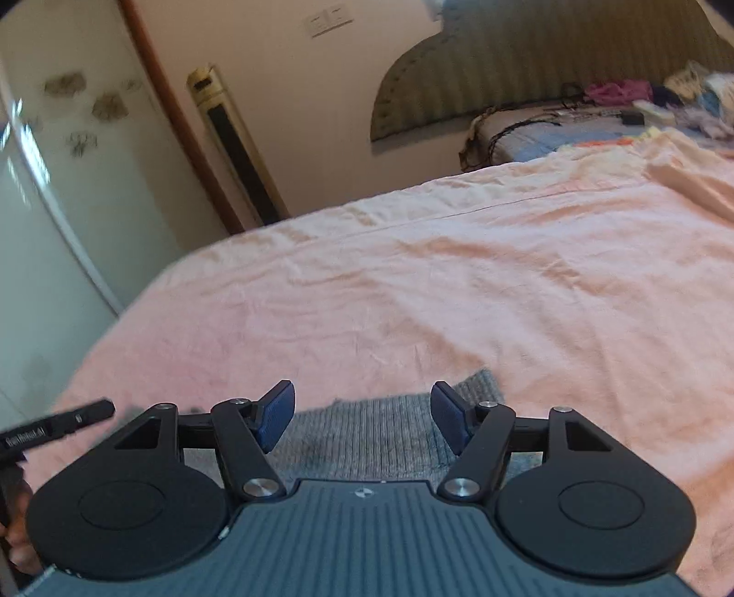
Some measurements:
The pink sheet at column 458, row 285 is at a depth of 0.296m.
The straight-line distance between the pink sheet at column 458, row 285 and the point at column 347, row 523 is 0.268m.
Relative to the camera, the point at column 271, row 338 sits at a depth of 0.342m.
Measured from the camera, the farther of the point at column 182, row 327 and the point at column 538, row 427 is the point at column 182, row 327.
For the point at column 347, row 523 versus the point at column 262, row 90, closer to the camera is the point at column 347, row 523.
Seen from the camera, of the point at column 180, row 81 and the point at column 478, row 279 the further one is the point at column 180, row 81.
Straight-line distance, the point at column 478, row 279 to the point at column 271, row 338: 0.210m.
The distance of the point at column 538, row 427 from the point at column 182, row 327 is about 0.481m.
